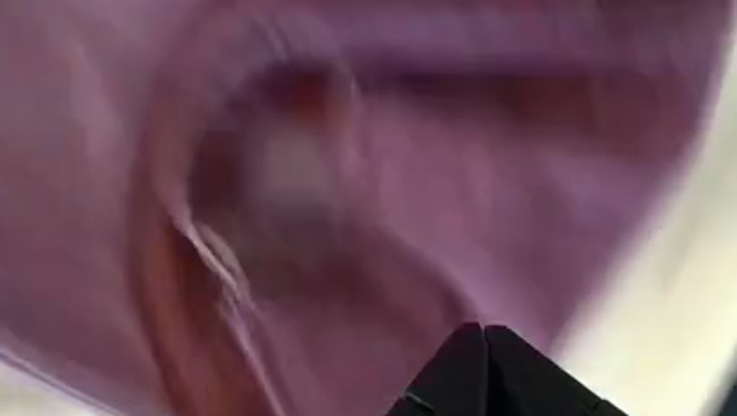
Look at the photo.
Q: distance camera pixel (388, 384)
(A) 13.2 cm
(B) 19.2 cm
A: (B) 19.2 cm
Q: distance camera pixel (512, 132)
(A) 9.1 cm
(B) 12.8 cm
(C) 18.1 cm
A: (C) 18.1 cm
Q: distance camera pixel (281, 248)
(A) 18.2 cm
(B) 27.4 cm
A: (A) 18.2 cm
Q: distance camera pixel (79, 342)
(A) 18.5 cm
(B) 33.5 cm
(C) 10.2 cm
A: (A) 18.5 cm
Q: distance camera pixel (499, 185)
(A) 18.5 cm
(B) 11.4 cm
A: (A) 18.5 cm
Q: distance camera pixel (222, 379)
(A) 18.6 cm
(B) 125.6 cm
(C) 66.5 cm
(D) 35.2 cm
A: (A) 18.6 cm
